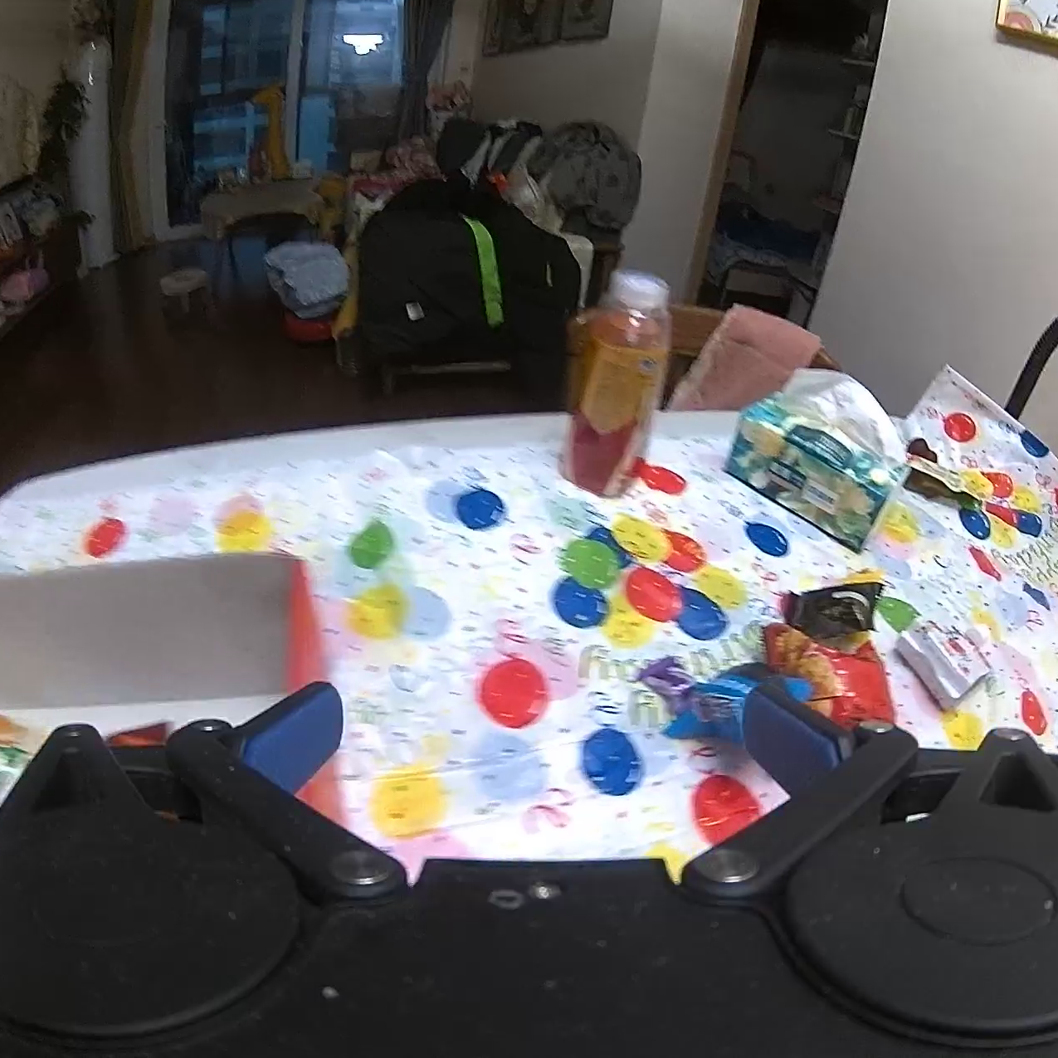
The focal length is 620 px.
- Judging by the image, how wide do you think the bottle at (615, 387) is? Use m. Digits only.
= 0.078
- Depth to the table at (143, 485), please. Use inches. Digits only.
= 18.3
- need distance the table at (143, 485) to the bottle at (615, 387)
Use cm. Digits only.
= 41.6
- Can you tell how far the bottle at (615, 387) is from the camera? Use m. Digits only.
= 0.467
